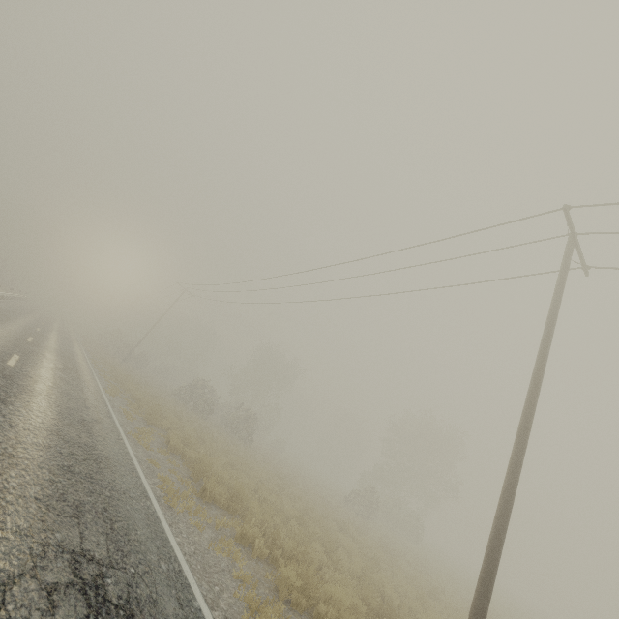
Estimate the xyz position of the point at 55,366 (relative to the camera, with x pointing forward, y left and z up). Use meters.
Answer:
(13.57, 11.13, -2.48)

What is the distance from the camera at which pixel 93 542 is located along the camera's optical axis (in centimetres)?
420

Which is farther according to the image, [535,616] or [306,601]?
[535,616]

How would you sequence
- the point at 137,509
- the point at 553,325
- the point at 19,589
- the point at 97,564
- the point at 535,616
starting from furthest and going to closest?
the point at 535,616 > the point at 553,325 > the point at 137,509 > the point at 97,564 > the point at 19,589

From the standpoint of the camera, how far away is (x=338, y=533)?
1383cm

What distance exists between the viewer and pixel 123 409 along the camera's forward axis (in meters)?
14.2

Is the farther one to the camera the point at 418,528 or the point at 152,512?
the point at 418,528

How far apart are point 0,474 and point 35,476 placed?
54 centimetres

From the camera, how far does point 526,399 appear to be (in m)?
7.75

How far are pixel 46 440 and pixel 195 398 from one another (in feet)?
86.6

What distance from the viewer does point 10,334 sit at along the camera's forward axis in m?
14.5

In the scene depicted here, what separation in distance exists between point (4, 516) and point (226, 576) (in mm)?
3960

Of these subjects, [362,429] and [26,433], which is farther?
[362,429]

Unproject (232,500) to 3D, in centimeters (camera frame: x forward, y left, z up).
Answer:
(973, 242, -601)

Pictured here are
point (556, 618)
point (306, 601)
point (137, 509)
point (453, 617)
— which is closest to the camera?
point (137, 509)

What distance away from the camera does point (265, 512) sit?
34.8 ft

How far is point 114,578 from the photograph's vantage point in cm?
381
